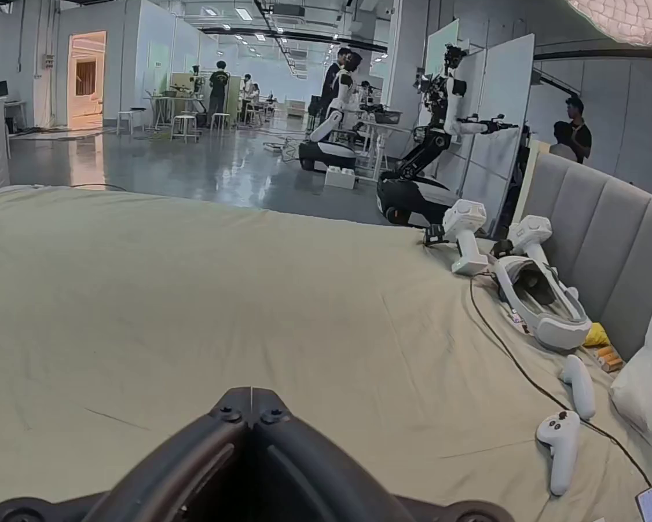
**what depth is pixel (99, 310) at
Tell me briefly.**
Roughly 0.43 m.

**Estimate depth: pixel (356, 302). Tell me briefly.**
About 0.62 m from the camera.

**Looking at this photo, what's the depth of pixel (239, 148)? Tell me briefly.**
4.73 m from the camera.

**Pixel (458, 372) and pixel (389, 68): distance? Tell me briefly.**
Estimated: 5.87 m.

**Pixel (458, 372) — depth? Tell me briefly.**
About 0.49 m.

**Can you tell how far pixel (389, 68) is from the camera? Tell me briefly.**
About 5.10 m from the camera.

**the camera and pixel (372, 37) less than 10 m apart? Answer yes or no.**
Yes

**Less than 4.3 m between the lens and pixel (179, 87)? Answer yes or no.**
No

